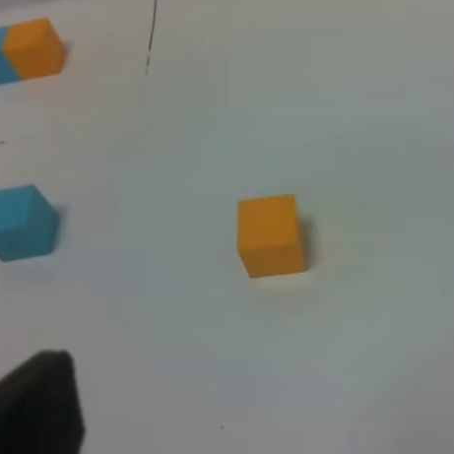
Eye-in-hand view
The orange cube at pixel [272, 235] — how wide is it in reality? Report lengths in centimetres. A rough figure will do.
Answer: Close to 4 cm.
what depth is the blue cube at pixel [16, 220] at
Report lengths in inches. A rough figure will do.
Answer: Roughly 14 in from the viewpoint.
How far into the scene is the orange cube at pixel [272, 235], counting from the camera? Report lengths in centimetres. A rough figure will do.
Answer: 33 cm or so.
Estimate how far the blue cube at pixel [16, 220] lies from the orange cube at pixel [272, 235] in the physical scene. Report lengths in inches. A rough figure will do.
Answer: Straight line: 6 in.
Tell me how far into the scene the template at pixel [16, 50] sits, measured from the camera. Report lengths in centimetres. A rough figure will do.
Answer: 48 cm, roughly.
